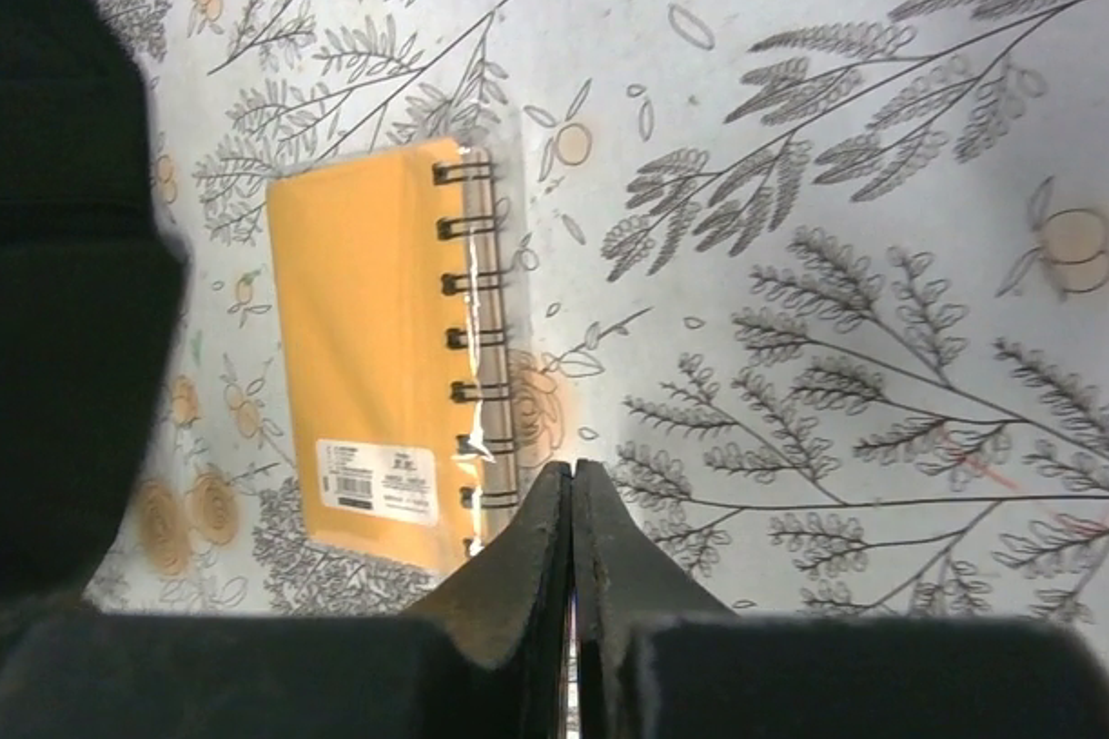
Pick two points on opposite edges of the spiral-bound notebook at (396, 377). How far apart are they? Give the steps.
Actual size ≈ 10.6 cm
Edges: (376, 155), (414, 564)
Size in the image = √((414 - 376)² + (564 - 155)²) = 411 px
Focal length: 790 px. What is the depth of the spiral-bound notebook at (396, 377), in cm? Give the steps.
Distance = focal length · actual size / size in the image = 790 · 10.6 / 411 = 20.4 cm
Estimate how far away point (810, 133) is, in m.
0.145
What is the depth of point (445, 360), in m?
0.189
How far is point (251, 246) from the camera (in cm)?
24.5
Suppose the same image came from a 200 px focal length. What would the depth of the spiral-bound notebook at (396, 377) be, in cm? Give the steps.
Distance = focal length · actual size / size in the image = 200 · 10.6 / 411 = 5.2 cm
